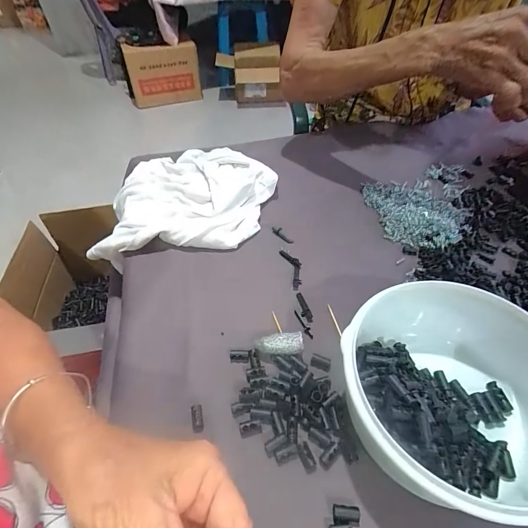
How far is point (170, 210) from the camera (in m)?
0.427
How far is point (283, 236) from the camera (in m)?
0.426
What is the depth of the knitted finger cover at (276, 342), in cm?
31.2
